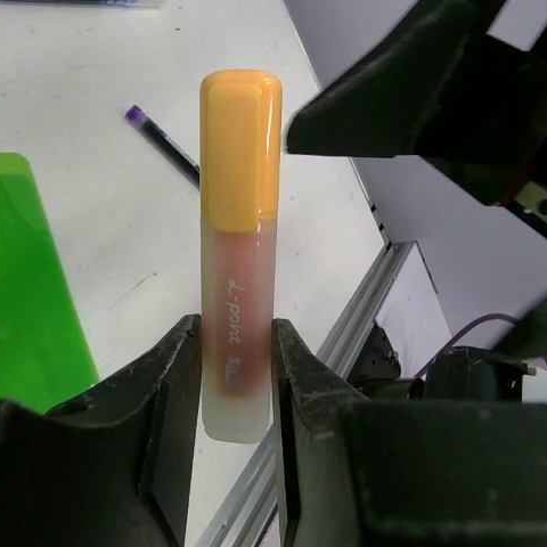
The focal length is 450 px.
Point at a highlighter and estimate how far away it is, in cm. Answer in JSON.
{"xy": [241, 99], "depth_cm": 12.3}
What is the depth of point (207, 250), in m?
0.136
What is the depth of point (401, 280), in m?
0.592
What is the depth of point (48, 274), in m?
0.239
